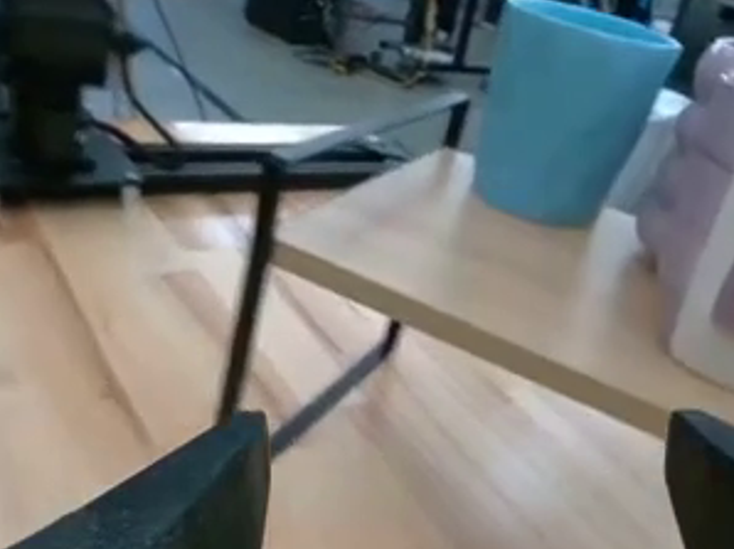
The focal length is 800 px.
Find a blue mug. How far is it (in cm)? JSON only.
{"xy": [582, 65], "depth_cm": 36.5}
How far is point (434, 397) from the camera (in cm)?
51.3
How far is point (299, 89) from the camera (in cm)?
394.7
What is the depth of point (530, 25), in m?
0.372
